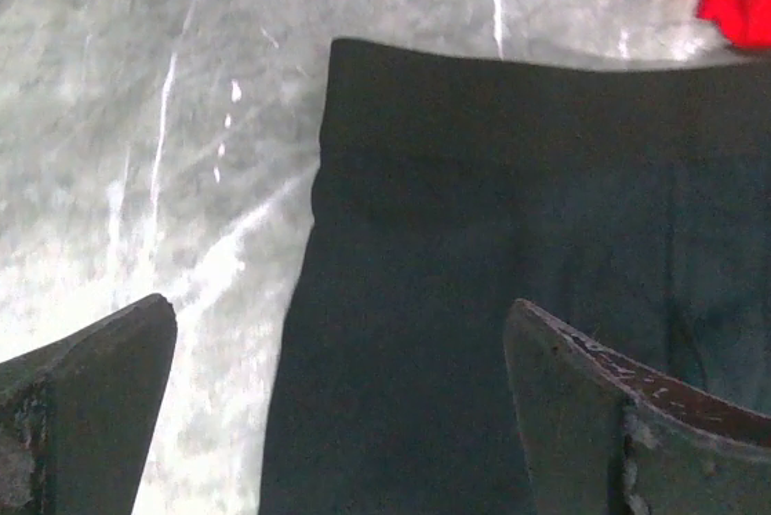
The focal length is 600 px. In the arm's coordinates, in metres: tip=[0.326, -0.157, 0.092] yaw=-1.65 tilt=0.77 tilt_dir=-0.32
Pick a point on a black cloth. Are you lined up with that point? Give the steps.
Black cloth: at (705, 205)
Spot straight below the gripper: (299, 251)
Gap right in the image ≈ 0.175 m
Gap up in the image ≈ 0.016 m
Image right, in the arm's axes = (cos(yaw), sin(yaw)) = (cos(-1.65), sin(-1.65)) = (-0.079, -0.997)
Image up, in the arm's axes = (-sin(yaw), cos(yaw)) = (0.997, -0.079)
Move = gap right · image right + gap up · image up = 0.175 · (-0.079, -0.997) + 0.016 · (0.997, -0.079) = (0.002, -0.176) m
New position = tip + move = (0.326, -0.157) + (0.002, -0.176) = (0.328, -0.333) m
Length of the move = √(0.002² + (-0.176)²) = 0.176 m
Lined up (within 0.02 m)? 0.176 ≥ 0.02, so no
